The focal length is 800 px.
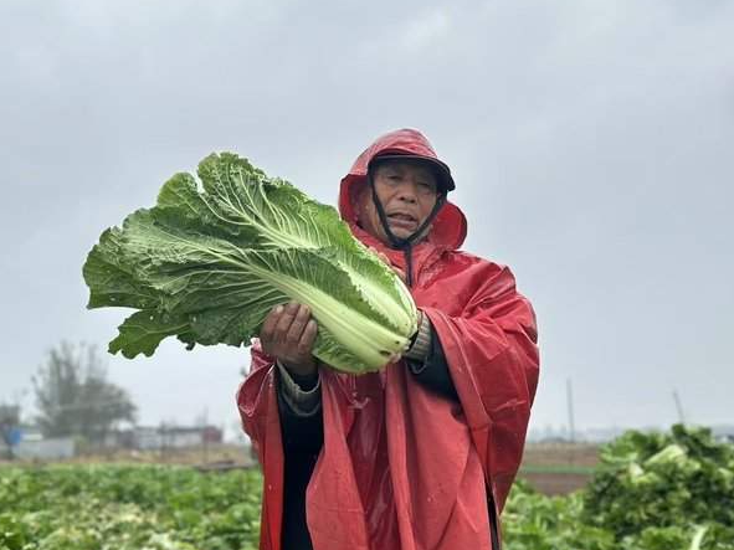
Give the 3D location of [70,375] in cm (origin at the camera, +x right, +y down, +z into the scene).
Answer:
(-2821, 956, 7563)

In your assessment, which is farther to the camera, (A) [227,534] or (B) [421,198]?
(A) [227,534]

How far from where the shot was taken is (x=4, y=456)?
58.3 meters

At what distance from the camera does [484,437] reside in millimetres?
2691

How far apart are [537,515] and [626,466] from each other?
1259mm

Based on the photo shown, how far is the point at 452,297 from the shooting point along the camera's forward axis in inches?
114

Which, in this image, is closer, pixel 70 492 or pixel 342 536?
pixel 342 536

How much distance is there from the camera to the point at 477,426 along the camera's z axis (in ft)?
8.67

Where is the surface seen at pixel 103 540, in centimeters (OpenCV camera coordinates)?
(-341, 345, 1036)

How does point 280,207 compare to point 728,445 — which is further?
point 728,445

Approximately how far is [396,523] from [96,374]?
3120 inches

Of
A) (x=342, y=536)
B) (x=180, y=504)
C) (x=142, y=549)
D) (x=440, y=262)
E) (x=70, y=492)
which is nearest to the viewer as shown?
(x=342, y=536)

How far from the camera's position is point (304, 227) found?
2.77 meters

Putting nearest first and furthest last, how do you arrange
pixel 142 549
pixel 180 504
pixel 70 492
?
1. pixel 142 549
2. pixel 180 504
3. pixel 70 492

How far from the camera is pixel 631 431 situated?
34.7 ft

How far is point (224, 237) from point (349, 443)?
2.73 feet

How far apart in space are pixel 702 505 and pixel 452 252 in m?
7.26

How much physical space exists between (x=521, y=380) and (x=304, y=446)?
80cm

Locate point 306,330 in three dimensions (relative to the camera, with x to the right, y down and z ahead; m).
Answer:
(-0.20, 0.18, 2.57)

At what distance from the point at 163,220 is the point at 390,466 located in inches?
44.4

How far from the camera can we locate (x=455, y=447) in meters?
2.59

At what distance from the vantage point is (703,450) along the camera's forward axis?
9824 millimetres

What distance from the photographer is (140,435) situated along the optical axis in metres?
79.6
